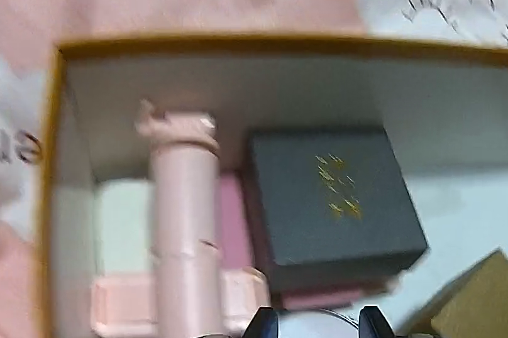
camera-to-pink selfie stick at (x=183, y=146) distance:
18.5 centimetres
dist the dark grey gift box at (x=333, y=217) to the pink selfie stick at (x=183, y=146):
7.3 centimetres
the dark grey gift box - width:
7.8 centimetres
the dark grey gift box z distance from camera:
21.0 centimetres
